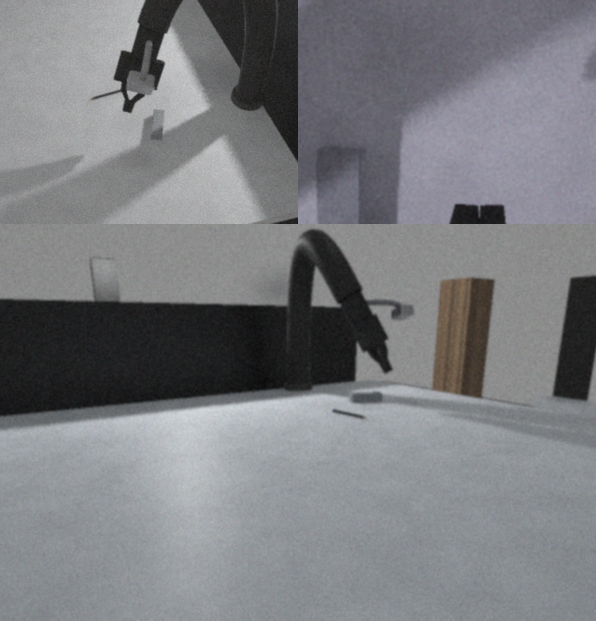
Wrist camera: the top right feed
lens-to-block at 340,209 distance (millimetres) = 184
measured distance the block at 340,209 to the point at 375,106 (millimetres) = 71
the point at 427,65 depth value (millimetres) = 213
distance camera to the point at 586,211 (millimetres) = 234
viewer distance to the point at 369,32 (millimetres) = 207
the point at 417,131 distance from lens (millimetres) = 213
